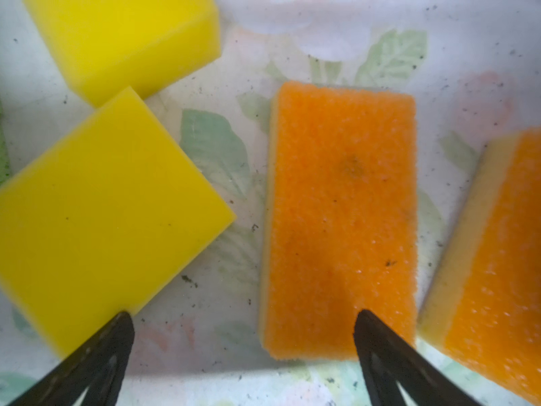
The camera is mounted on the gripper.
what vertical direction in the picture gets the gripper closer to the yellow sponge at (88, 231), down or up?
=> up
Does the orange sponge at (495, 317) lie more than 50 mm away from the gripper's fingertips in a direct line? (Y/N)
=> Y
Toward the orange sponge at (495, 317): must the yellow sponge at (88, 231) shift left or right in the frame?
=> right
